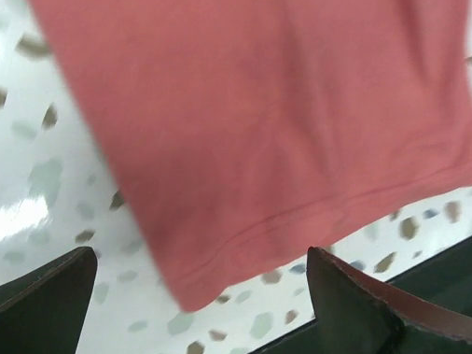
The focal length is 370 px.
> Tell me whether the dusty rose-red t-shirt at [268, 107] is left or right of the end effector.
right
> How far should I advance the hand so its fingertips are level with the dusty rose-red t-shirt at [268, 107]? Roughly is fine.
9cm
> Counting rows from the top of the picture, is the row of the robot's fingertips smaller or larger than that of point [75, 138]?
larger
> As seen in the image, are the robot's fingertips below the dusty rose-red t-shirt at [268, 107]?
yes
